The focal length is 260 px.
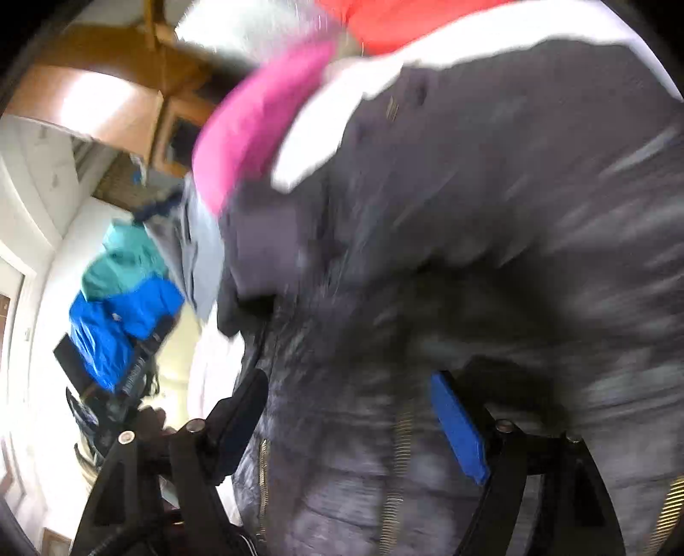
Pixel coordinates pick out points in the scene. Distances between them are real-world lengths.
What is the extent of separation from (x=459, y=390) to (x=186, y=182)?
88.1 cm

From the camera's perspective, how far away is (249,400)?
0.093m

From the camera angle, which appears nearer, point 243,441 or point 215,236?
point 243,441

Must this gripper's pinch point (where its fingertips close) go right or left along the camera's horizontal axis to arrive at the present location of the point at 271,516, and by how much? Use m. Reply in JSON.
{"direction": "left", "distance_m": 0.068}

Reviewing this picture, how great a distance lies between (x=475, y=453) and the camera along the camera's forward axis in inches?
2.57

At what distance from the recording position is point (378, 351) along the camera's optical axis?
0.154 meters

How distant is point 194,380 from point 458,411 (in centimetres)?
70.5

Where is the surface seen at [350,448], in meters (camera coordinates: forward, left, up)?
(0.142, -0.003, -0.089)

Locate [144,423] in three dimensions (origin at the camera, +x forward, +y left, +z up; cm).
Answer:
(19.4, 21.3, -12.8)

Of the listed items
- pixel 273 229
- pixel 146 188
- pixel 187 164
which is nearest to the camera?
pixel 273 229

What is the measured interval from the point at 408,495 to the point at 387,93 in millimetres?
379

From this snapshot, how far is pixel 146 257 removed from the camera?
25.29 inches

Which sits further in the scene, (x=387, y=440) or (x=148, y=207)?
(x=148, y=207)

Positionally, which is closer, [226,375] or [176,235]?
[226,375]

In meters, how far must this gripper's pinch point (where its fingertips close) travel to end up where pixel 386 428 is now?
0.038

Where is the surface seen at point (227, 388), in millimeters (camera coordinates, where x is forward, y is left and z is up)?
(377, 191, -139)

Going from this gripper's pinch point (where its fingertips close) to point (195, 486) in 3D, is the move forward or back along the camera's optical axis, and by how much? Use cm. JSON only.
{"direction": "back", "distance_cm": 8.3}

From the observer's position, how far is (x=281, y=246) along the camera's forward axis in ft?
0.799

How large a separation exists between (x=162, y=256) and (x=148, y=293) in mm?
119

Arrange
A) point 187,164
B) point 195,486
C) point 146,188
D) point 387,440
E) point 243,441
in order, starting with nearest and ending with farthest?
1. point 195,486
2. point 243,441
3. point 387,440
4. point 187,164
5. point 146,188

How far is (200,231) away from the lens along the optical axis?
2.024 ft

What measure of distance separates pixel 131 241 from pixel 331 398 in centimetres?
88.0

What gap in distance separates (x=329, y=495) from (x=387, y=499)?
4.8 centimetres

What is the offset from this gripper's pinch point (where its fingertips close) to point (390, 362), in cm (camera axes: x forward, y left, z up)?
(1.6, -2.4, 0.2)

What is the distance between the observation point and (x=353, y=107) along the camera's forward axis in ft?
1.104

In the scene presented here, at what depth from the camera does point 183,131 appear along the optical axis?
25.81 inches

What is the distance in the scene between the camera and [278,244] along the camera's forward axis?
0.249 m
